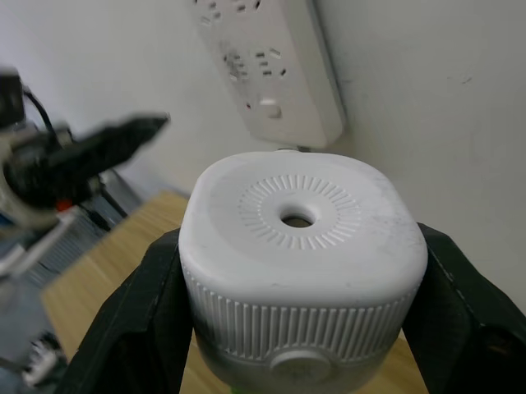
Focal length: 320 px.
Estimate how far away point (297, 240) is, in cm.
7.1
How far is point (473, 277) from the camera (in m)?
0.066
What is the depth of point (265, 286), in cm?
6.0
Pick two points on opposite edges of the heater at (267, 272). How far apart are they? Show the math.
Physical size ≈ 5.0 cm
Edge pixels: (182, 272), (424, 272)
Size in pixels = 424 - 182 = 242 px
